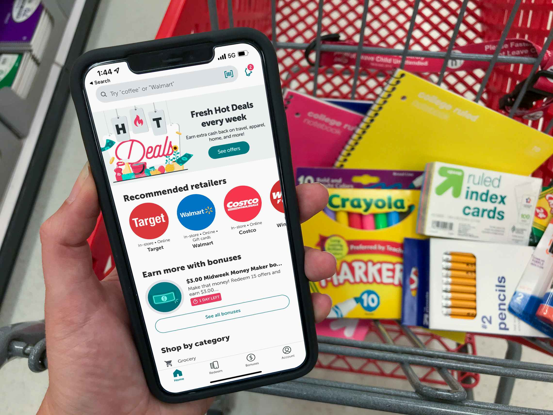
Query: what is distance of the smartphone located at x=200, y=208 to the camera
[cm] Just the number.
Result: 22.4
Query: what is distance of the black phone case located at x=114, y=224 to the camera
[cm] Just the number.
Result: 22.0
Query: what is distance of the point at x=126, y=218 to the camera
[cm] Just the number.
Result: 22.2
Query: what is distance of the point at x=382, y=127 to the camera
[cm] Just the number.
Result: 28.1
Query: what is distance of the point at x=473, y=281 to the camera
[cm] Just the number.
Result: 27.1
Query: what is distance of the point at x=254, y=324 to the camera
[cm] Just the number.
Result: 23.1
